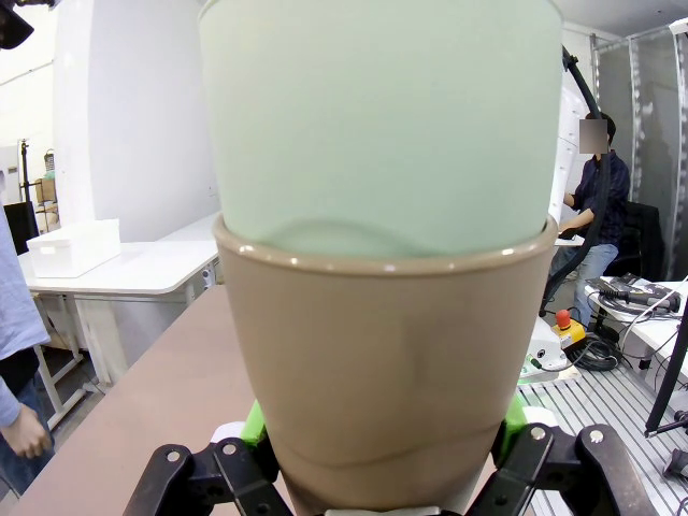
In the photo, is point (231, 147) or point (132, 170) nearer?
point (231, 147)

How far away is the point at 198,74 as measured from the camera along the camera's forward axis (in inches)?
115.63

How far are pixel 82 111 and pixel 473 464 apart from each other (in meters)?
2.212

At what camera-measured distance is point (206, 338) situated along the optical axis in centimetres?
73.7

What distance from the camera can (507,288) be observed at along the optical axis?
6.8 centimetres

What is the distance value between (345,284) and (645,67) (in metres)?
3.980

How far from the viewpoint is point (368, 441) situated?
7.9cm

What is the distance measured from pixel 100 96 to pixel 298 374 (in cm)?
226.8

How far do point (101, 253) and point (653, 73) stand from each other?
4.100 m

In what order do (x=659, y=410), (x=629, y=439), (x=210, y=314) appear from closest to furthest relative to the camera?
1. (x=659, y=410)
2. (x=629, y=439)
3. (x=210, y=314)

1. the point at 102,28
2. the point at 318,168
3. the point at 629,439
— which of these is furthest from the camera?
the point at 102,28

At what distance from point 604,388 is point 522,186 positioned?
0.922 m

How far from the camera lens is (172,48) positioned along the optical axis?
94.50 inches

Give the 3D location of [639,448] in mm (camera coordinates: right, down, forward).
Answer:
(545, 341, 518)

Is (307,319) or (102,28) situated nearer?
(307,319)

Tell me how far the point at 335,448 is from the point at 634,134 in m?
3.937

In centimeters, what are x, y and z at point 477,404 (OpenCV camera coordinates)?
(2.9, 3.1, 7.9)

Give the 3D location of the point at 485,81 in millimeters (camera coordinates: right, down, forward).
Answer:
(22, -29, 55)

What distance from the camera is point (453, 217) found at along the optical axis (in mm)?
63

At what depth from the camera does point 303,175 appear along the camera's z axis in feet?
0.206

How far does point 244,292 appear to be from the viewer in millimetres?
76

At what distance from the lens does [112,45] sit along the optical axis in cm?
168.6

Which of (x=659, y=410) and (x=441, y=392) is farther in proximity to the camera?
(x=659, y=410)
